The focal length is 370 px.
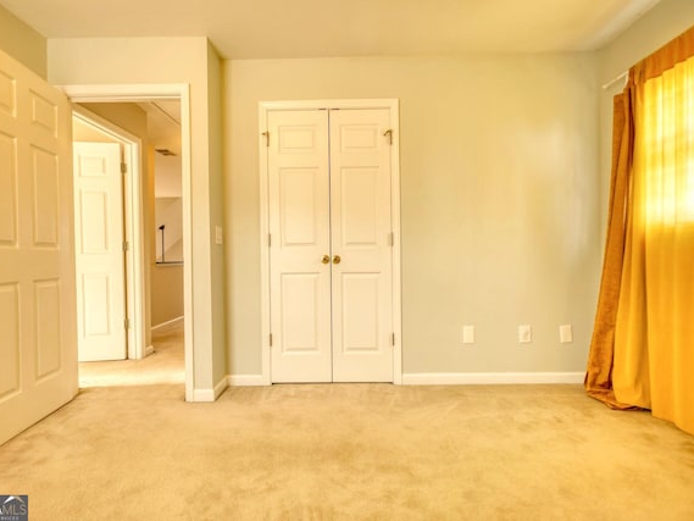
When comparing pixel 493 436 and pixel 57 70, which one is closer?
pixel 493 436

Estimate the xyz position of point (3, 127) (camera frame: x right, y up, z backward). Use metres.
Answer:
(-1.82, 0.70, -1.94)

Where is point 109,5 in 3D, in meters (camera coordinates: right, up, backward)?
(-1.40, 1.49, -2.17)

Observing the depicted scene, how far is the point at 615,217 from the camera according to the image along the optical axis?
8.13ft

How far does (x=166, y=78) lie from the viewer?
2523 mm

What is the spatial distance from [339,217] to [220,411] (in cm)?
156

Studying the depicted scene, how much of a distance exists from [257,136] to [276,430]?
204 centimetres

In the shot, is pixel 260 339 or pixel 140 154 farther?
pixel 140 154

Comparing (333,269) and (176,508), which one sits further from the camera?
(333,269)

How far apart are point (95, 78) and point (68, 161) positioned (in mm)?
590

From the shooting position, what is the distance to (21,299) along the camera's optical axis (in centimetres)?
205

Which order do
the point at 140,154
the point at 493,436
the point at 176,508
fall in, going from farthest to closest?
the point at 140,154 → the point at 493,436 → the point at 176,508

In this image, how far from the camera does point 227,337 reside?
2808 mm

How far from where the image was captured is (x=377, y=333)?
2854 millimetres

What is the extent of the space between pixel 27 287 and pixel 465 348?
287cm

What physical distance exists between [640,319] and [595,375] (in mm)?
506

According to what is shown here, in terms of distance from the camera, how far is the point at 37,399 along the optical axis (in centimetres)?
217

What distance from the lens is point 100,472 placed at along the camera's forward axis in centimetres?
167

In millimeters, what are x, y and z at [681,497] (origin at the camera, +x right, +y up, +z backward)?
(1319, -935, -1502)

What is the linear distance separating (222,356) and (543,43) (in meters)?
3.24

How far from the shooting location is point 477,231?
2.85 m

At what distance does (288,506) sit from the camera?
4.72ft

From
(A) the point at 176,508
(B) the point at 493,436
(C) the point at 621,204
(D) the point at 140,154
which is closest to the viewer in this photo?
(A) the point at 176,508
